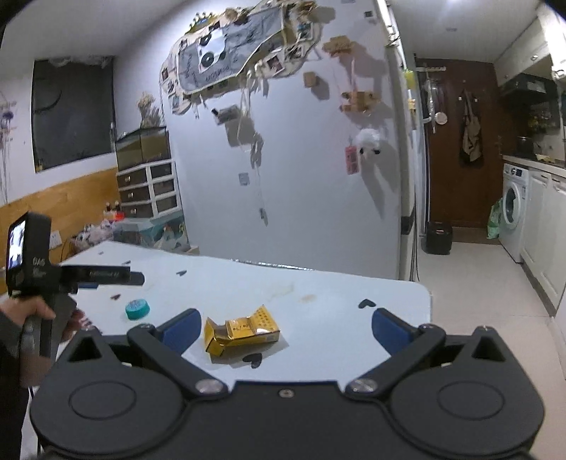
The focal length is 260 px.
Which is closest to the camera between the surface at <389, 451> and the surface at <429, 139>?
The surface at <389, 451> is closest.

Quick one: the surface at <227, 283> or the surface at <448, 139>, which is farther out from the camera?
The more distant is the surface at <448, 139>.

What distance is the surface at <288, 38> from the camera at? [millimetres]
Maybe 803 mm.

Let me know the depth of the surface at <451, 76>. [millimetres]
I'd estimate 2004 mm.

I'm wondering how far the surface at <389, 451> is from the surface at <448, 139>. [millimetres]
approx 3054 mm

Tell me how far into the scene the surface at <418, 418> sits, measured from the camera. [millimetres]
Somewhere near 41 mm.

